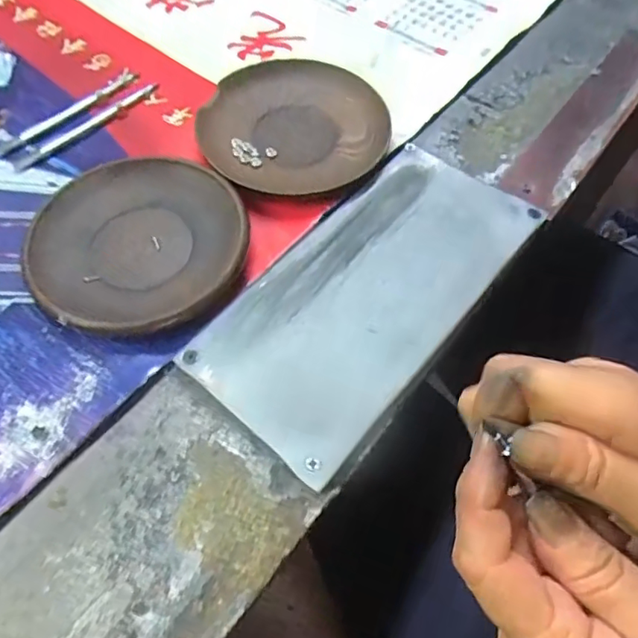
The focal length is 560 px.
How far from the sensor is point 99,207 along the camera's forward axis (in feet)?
1.017

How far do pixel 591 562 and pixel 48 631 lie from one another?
203 mm

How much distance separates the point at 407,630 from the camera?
356 mm

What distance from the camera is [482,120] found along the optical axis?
14.49 inches

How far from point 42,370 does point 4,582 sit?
93 mm

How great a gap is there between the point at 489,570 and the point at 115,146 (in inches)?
12.32

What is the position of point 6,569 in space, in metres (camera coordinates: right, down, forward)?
(-0.128, 0.103, 0.228)

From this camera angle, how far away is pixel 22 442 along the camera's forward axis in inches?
9.94

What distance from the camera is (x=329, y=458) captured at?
0.246 meters

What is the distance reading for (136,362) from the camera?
10.68 inches

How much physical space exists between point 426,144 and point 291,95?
3.73 inches

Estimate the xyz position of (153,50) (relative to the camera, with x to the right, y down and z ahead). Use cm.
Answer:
(-11.9, -19.3, 40.0)

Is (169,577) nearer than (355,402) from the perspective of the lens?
Yes

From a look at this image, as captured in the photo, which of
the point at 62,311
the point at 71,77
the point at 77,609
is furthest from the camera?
the point at 71,77

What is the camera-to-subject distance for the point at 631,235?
3.644 feet

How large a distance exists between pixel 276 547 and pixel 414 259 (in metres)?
0.160

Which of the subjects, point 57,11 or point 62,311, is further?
point 57,11

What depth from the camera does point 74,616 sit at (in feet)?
0.724

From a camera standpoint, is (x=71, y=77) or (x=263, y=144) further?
(x=71, y=77)

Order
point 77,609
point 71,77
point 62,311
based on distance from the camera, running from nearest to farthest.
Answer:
point 77,609
point 62,311
point 71,77

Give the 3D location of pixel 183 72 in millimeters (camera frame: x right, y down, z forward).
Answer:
(-94, -171, 387)

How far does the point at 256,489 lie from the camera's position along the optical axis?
247 mm

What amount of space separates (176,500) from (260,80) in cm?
27.2
